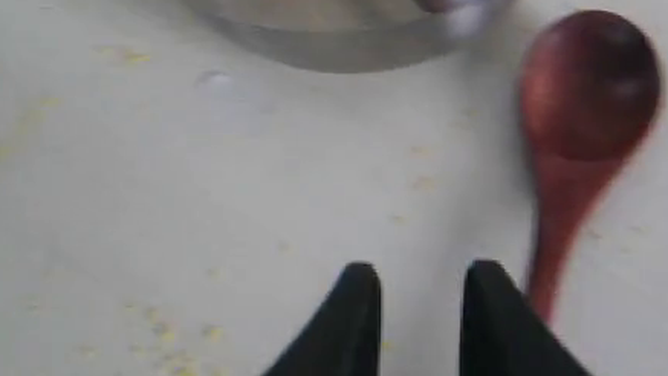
> What horizontal-and-vertical displacement aligns the gripper with the dark wooden spoon at pixel [592, 74]?
Translate 5.0 centimetres to the right and 0.6 centimetres up.
> Going 5 centimetres along the direction the fingers point: short of the shiny metal bowl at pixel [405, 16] still? (Y/N)
Y
> My hand camera: how far up or down to the shiny metal bowl from my aim?
You need 2.8 centimetres up.
> depth from camera for the dark wooden spoon at pixel [592, 74]
I'd say 21.9 centimetres.
